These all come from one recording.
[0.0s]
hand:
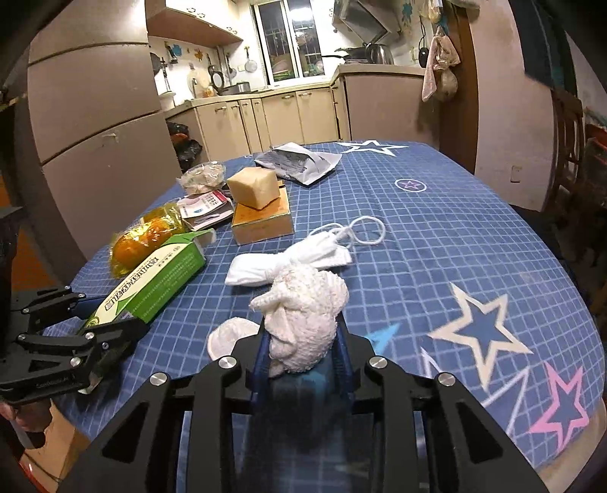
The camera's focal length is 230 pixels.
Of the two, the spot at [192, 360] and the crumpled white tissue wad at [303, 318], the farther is the spot at [192, 360].
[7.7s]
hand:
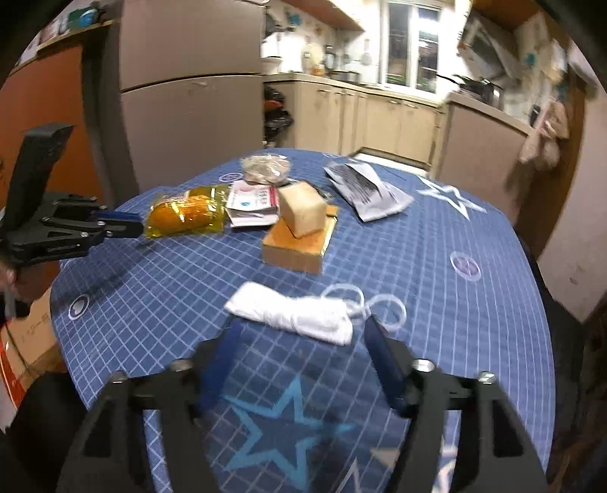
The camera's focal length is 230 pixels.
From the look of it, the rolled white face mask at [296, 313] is 162 millimetres from the camera.
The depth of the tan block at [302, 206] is 197 millimetres.
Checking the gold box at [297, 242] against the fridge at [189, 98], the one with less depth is the gold box.
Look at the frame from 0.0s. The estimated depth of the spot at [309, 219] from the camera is 237 millimetres.
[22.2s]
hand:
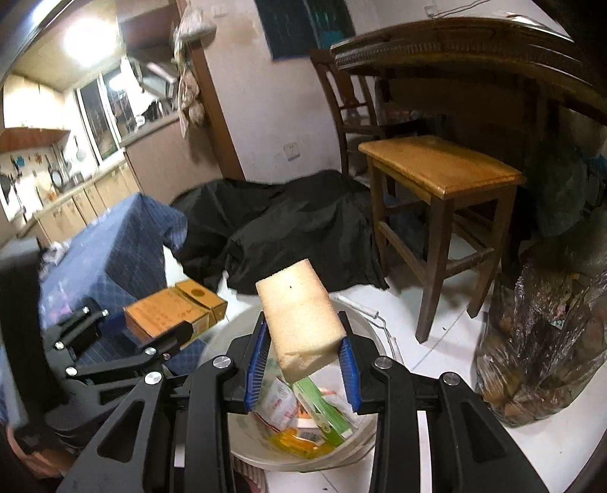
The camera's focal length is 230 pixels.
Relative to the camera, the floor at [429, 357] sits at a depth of 517 millimetres.
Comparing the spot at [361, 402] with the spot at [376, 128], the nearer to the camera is the spot at [361, 402].
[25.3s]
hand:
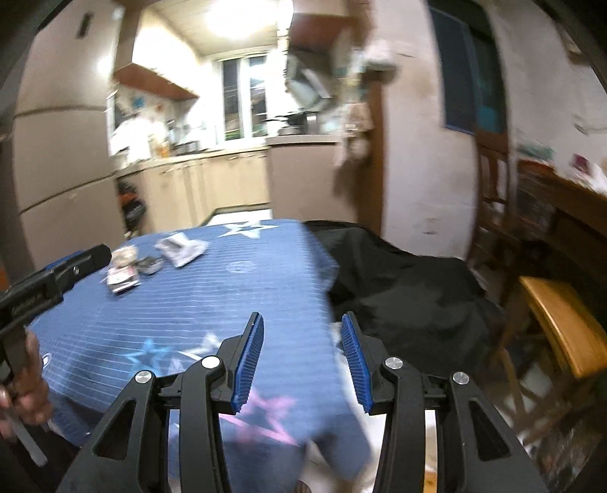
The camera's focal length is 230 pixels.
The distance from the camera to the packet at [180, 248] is 429 millimetres.
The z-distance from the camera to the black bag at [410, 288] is 857 millimetres.
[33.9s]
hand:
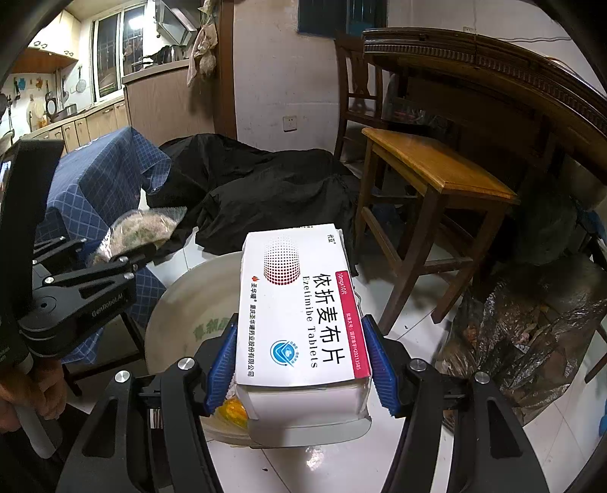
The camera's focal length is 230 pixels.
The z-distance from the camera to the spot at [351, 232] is 741 millimetres.
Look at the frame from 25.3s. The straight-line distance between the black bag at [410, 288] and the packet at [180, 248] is 808 millimetres.
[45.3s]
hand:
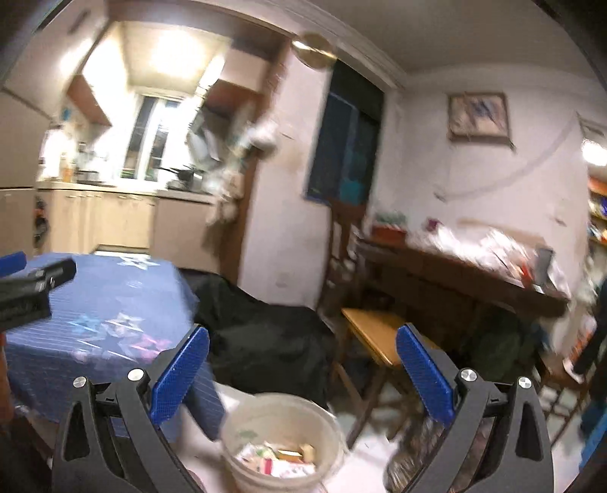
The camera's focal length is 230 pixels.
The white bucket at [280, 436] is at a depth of 510 millimetres.
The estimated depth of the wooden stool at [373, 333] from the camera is 677 millimetres.
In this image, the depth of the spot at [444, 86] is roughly 1479 millimetres.
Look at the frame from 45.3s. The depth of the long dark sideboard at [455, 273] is 554 millimetres.
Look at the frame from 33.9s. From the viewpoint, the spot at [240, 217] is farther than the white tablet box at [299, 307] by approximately 604 millimetres.
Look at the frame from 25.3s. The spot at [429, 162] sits 1007 millimetres from the camera.
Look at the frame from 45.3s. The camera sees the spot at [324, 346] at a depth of 1036 millimetres.
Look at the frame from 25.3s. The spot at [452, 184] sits 1073 millimetres from the camera.
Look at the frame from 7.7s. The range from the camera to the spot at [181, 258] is 225 millimetres.
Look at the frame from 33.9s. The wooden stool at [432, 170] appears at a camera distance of 313 millimetres.
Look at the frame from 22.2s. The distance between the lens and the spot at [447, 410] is 50 millimetres.
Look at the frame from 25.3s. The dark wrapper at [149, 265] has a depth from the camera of 394 millimetres.
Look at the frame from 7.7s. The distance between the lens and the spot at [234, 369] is 140 millimetres.
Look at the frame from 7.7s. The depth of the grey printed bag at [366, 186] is 284 millimetres.
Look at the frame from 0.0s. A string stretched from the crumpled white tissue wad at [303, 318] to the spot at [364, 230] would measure 132 millimetres.
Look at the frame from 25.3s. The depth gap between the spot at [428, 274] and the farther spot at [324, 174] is 288 millimetres.
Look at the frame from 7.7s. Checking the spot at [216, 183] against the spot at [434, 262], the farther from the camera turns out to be the spot at [216, 183].
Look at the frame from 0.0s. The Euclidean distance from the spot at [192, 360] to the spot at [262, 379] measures 76 millimetres.
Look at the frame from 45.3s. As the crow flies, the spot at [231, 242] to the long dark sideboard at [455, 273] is 1278 millimetres.
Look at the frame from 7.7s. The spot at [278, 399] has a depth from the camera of 125 millimetres.
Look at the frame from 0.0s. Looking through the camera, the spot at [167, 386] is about 61 millimetres away.
